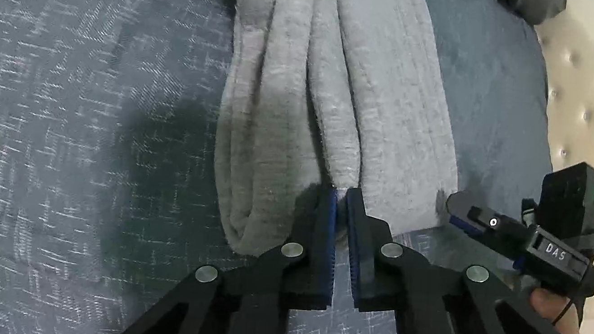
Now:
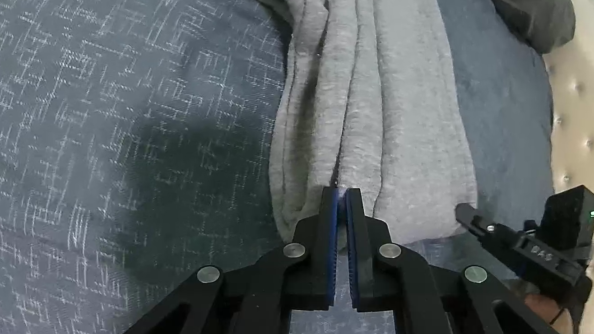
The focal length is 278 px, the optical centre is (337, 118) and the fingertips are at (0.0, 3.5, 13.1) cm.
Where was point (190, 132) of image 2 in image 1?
[123, 127]
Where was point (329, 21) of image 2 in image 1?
out of view
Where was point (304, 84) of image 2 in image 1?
[251, 62]
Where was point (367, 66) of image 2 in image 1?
[328, 42]
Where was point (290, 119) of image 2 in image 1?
[235, 105]
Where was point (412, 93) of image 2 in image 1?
[385, 66]
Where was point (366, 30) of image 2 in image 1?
out of view
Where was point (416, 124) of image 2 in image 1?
[390, 103]
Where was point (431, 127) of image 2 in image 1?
[408, 104]
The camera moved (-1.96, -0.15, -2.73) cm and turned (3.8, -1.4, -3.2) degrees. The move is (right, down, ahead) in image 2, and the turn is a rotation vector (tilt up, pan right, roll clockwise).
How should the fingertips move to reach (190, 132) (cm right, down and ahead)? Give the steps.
Match in image 1: (123, 127)
Lens distortion: too large to triangulate
Depth ~ 12.6 cm
Right of the camera ~ -7.4 cm
Down from the camera ~ 0.7 cm
Offset = (right, down, depth) - fingertips = (-7.4, 0.7, 12.6) - (0.0, 3.5, 13.1) = (-7.4, -2.8, -0.5) cm
Is that point where the fingertips would close? no
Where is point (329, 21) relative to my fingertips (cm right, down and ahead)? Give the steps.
Match in image 1: out of view, so can't triangulate
Depth ~ 15.7 cm
Right of the camera ~ -0.5 cm
Down from the camera ~ -5.7 cm
Offset = (right, down, depth) - fingertips = (-0.5, -5.7, 15.7) - (0.0, 3.5, 13.1) = (-0.5, -9.2, 2.6) cm
Is that point where the fingertips would close? no
